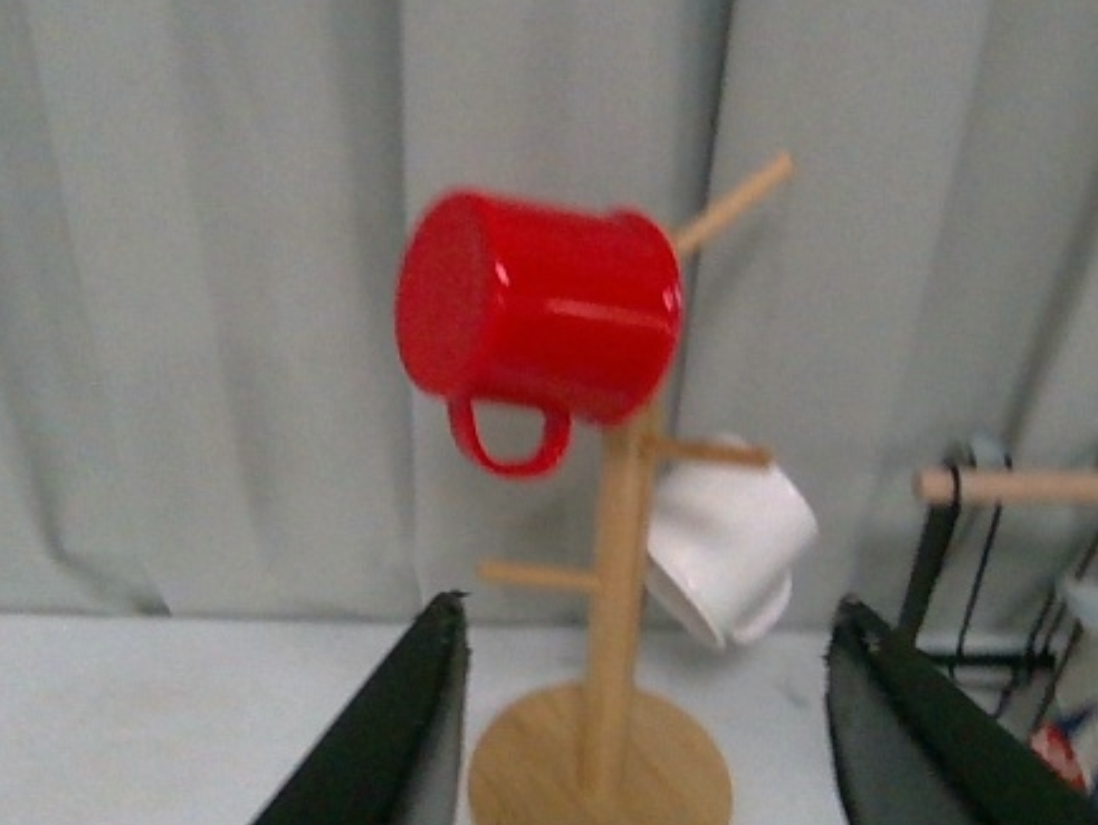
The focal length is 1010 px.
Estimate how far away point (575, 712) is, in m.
0.510
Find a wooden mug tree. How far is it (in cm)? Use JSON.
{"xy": [600, 790], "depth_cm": 46.6}
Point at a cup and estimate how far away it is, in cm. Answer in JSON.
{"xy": [545, 310], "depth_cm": 30.0}
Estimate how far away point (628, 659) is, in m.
0.426
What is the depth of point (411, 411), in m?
0.477
